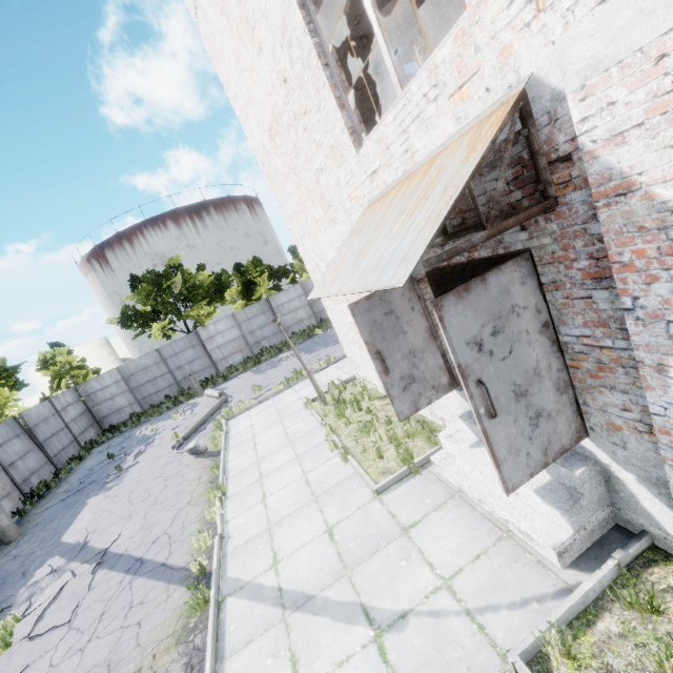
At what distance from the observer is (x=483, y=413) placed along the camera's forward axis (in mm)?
3254

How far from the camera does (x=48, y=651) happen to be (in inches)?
233

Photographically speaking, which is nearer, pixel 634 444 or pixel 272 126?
pixel 634 444

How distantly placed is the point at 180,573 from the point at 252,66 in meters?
10.4

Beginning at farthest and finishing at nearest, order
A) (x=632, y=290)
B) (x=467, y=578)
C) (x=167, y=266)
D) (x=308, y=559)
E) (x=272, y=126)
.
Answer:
(x=167, y=266), (x=272, y=126), (x=308, y=559), (x=467, y=578), (x=632, y=290)

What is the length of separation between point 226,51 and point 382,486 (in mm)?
10637

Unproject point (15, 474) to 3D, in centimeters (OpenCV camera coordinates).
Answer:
(-1454, 626, 1523)

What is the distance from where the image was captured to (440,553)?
14.8ft

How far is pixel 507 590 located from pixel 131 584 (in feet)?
22.8

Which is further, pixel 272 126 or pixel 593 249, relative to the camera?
pixel 272 126

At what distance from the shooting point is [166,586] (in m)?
6.19

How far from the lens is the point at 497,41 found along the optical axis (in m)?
2.65

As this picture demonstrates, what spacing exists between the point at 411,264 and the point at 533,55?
1.80 meters

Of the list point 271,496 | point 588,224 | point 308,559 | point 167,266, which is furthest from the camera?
point 167,266

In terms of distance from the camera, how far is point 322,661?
388 centimetres

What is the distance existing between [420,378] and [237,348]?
22.4 m

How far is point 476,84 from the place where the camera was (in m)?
2.97

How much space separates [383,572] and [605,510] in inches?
111

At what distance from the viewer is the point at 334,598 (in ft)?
14.9

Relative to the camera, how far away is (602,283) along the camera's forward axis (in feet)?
9.18

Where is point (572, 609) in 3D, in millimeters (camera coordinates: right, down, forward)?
(2281, 2637, 3252)

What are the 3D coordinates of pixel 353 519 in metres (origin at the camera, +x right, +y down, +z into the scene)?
(0.30, 3.13, 5.73)

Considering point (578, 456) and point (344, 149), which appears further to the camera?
point (344, 149)
